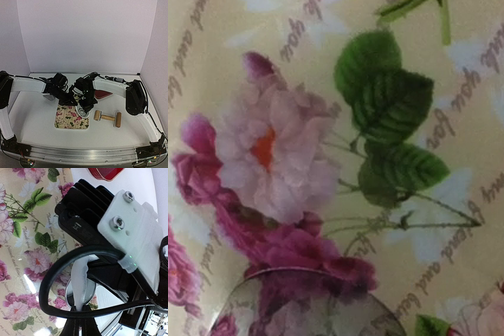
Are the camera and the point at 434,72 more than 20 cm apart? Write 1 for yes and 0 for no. 0
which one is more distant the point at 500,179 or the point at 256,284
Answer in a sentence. Depth comparison of the point at 500,179 and the point at 256,284: the farther is the point at 256,284.
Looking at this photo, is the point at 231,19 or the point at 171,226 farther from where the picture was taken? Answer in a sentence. Looking at the point at 231,19 and the point at 171,226, the one further back is the point at 171,226.
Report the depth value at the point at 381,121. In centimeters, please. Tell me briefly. The point at 381,121 is at a depth of 9.0 cm.
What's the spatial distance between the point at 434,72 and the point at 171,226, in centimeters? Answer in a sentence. distance from the point at 434,72 to the point at 171,226 is roughly 8.8 cm
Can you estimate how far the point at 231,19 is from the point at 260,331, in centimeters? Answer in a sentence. Taking depth into account, the point at 260,331 and the point at 231,19 are 7.6 cm apart.
